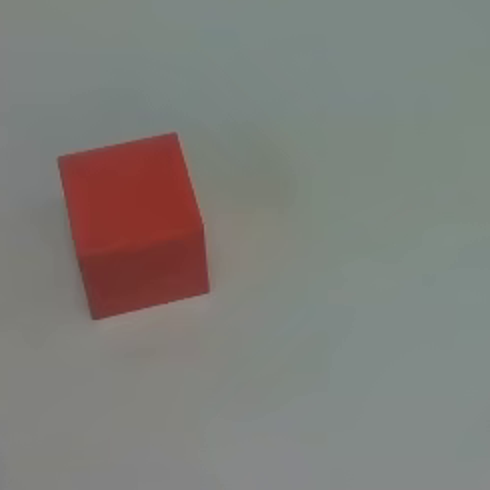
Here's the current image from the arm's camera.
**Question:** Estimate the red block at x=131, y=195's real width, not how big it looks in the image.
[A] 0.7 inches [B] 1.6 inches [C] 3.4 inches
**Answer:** [B]

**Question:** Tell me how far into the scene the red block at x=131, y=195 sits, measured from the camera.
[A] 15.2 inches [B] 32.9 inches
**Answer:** [A]

